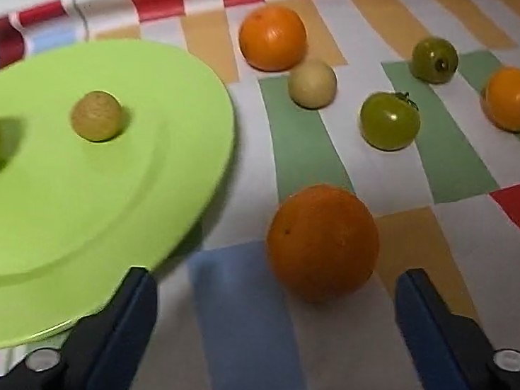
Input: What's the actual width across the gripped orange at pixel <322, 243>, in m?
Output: I'd estimate 0.038 meters.
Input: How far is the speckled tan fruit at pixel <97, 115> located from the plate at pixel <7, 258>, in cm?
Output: 8.5 centimeters
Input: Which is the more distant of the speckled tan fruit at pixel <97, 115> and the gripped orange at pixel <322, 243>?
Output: The farther one is the speckled tan fruit.
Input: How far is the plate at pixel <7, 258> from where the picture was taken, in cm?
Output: The camera is 16.6 centimeters from the plate at pixel <7, 258>.
